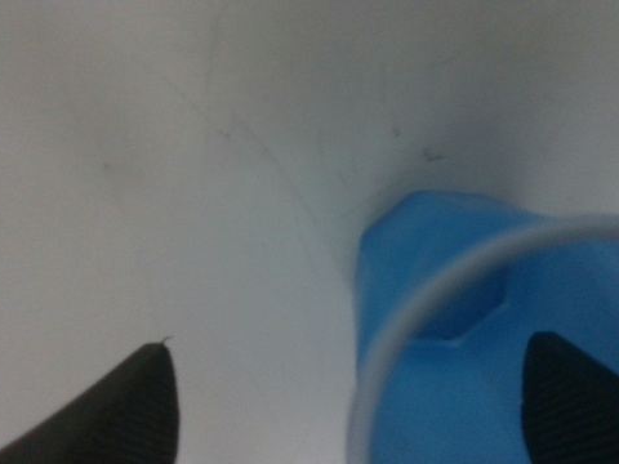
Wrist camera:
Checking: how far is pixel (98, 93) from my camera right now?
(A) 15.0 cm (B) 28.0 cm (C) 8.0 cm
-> (A)
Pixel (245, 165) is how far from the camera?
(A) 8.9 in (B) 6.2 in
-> (B)
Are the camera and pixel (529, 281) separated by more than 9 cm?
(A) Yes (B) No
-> (A)
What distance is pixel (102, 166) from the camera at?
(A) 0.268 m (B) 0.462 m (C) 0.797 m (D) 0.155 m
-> (D)
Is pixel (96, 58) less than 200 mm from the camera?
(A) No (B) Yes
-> (B)
